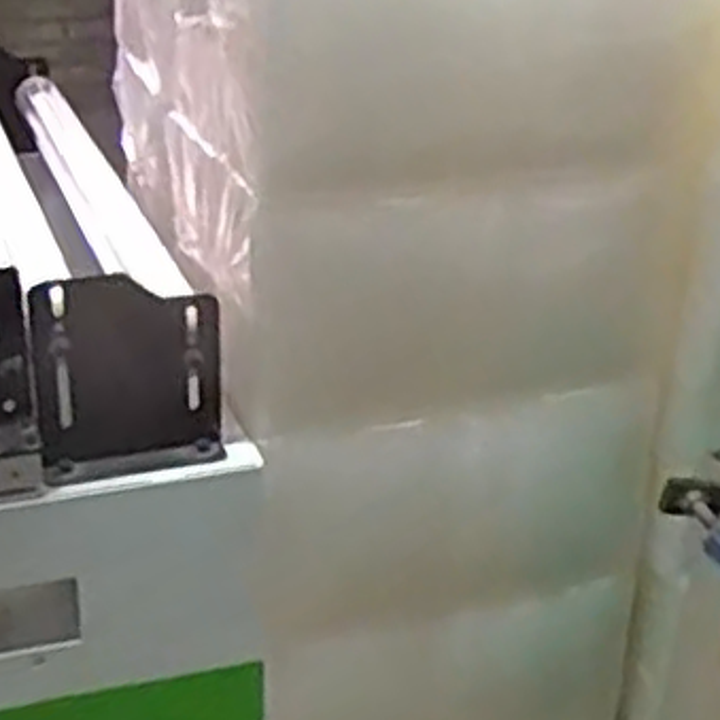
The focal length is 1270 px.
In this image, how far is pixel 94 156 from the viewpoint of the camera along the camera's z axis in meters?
2.142

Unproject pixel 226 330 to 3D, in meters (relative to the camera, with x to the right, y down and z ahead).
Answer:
(-0.133, -0.030, 1.261)

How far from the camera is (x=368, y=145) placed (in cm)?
120.9

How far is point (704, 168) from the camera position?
1.289 m

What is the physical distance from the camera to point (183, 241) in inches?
57.18

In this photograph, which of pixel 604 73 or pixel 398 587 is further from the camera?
pixel 398 587

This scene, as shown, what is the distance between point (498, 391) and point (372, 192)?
0.262 meters

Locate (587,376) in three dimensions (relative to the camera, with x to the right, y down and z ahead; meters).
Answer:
(0.242, 0.018, 1.363)

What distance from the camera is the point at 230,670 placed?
136.0 cm

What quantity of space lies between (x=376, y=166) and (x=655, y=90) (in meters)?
0.283

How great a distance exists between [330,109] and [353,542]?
0.451 m

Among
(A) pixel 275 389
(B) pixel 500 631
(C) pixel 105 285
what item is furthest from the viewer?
(B) pixel 500 631

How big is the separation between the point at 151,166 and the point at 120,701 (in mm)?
674

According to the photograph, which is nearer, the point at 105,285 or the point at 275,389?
the point at 105,285

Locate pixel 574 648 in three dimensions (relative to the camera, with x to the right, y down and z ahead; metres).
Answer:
(0.256, 0.345, 1.522)

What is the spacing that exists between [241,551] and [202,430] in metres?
0.130

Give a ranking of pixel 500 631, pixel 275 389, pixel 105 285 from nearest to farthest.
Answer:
pixel 105 285 < pixel 275 389 < pixel 500 631

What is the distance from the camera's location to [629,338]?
4.443 feet

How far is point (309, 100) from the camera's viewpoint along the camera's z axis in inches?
45.66

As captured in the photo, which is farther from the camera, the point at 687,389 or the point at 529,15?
the point at 687,389

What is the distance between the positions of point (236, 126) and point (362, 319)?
0.233 m

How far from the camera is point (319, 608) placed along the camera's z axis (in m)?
1.365

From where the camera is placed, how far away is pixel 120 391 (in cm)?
123.4
